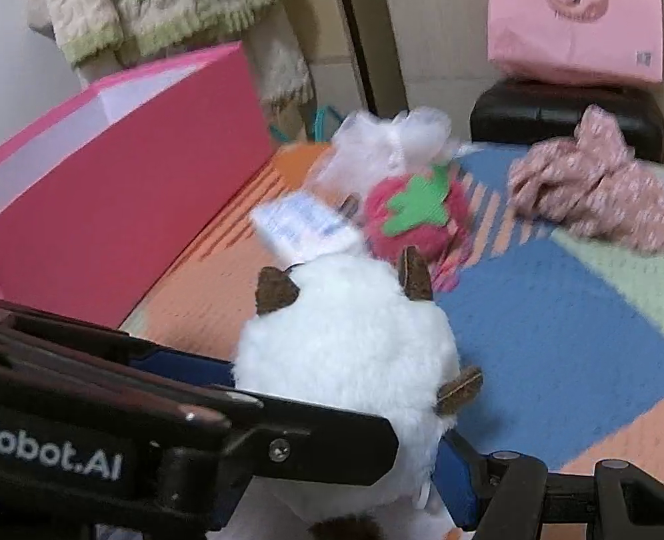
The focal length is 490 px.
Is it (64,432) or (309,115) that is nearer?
(64,432)

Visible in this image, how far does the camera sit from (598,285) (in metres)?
0.224

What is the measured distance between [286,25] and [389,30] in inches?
10.73

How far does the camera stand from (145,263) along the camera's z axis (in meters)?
0.310

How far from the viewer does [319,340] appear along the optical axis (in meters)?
0.123

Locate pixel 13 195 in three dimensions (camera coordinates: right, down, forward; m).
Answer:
(-0.297, -0.077, 0.394)

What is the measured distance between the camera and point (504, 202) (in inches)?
11.74

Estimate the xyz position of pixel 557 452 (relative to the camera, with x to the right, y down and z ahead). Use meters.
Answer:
(0.084, 0.066, 0.161)

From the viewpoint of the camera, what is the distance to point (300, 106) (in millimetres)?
1285

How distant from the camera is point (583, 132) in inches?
10.20

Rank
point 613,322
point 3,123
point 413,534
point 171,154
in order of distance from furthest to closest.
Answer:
1. point 3,123
2. point 171,154
3. point 613,322
4. point 413,534

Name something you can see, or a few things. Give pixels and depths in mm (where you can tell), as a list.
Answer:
- black case (566, 118)
- pink box (79, 195): 257 mm
- pink paper bag (576, 15): 684 mm

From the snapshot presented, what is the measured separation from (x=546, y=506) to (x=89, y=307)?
0.872 ft

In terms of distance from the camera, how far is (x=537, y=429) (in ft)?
0.561

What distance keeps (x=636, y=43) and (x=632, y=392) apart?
73.6cm

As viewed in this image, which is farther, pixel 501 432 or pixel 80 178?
pixel 80 178

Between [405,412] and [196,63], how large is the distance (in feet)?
1.293

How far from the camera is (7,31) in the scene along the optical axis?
43.98 inches
